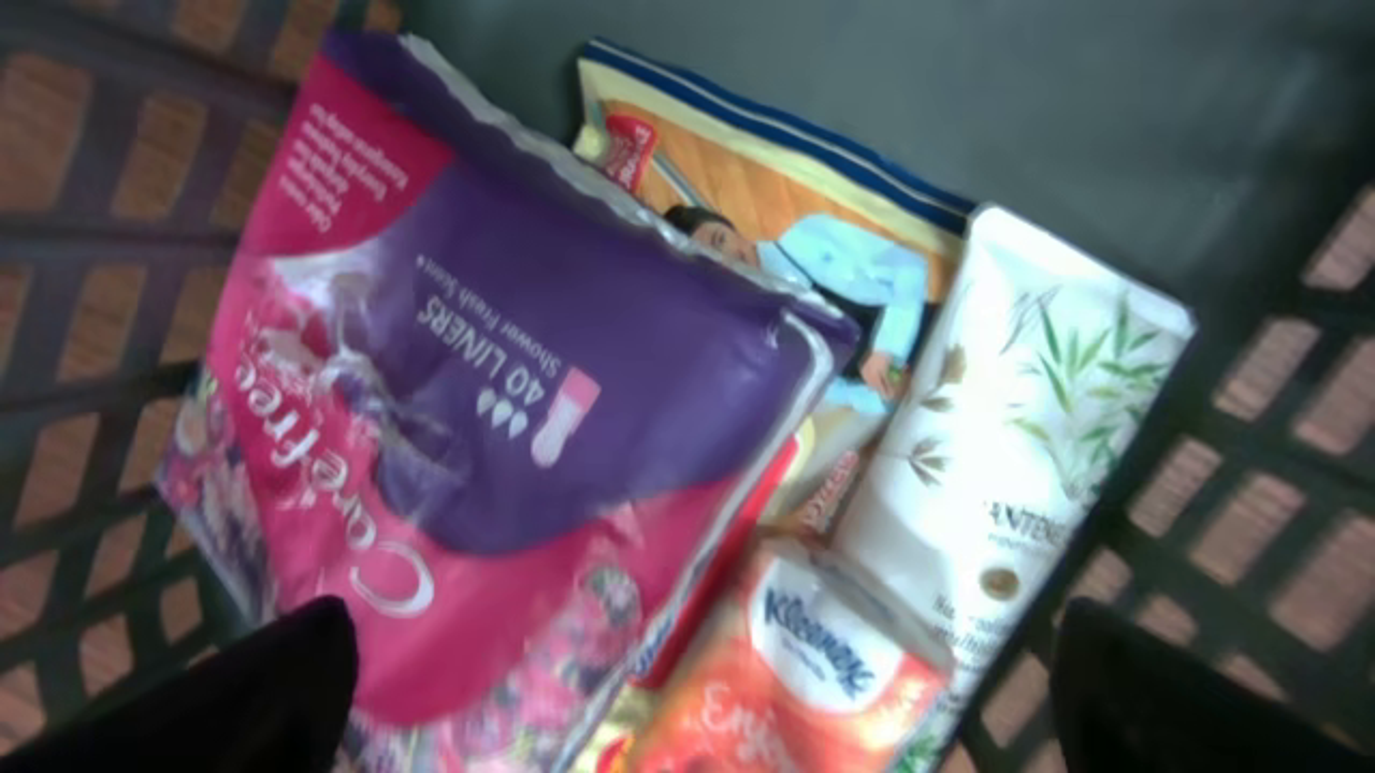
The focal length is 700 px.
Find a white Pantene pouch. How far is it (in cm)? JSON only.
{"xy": [1058, 340], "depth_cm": 18.3}
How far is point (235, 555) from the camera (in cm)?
15.3
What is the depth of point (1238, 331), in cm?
18.2
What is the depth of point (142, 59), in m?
0.118
